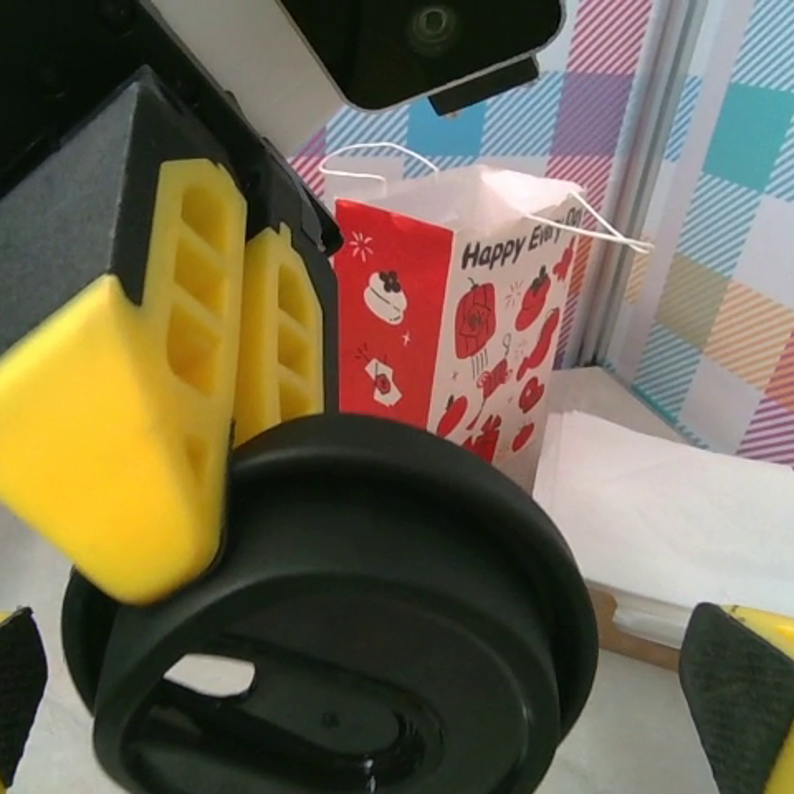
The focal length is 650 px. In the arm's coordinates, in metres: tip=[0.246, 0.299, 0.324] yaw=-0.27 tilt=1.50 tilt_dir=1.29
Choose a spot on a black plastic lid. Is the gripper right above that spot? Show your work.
Black plastic lid: pixel (344, 612)
Spot straight below the gripper: (363, 644)
Gap right in the picture ~ -0.003 m
Gap up in the picture ~ -0.003 m
Picture right, in the arm's axes = (cos(yaw), sin(yaw)) = (cos(-0.27), sin(-0.27)) = (0.964, -0.267)
Picture up, in the arm's axes = (-sin(yaw), cos(yaw)) = (0.267, 0.964)
Move = gap right * picture right + gap up * picture up = -0.003 * (0.964, -0.267) + (-0.003) * (0.267, 0.964) = (-0.004, -0.002) m
Goal = tip + move = (0.246, 0.299) + (-0.004, -0.002) = (0.242, 0.297) m
Distance to move = sqrt((-0.004)**2 + (-0.002)**2) = 0.004 m
Lined up (within 0.02 m)? 0.004 < 0.02, so yes
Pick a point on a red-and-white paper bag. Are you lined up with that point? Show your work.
Red-and-white paper bag: pixel (468, 348)
Spot straight below the gripper: (363, 644)
Gap right in the picture ~ 0.094 m
Gap up in the picture ~ 0.380 m
Picture right, in the arm's axes = (cos(yaw), sin(yaw)) = (cos(-0.27), sin(-0.27)) = (0.964, -0.267)
Picture up, in the arm's axes = (-sin(yaw), cos(yaw)) = (0.267, 0.964)
Move = gap right * picture right + gap up * picture up = 0.094 * (0.964, -0.267) + 0.380 * (0.267, 0.964) = (0.192, 0.341) m
Goal = tip + move = (0.246, 0.299) + (0.192, 0.341) = (0.438, 0.640) m
Distance to move = sqrt(0.192**2 + 0.341**2) = 0.391 m
Lined up (within 0.02 m)? 0.391 >= 0.02, so no
